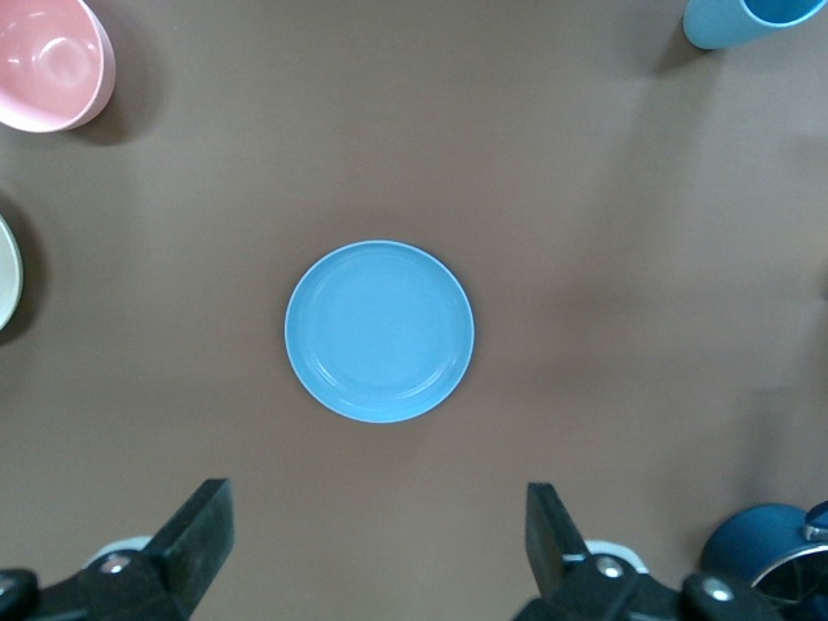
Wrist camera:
> Give me the in-plane correction for aiming the gripper at the blue plate at (378,322). Tell me briefly.
Translate 2.7 cm left and 0.5 cm up.
> if the hand moves 90 cm straight ahead, does it still fall short of the blue plate at (378,322)
no
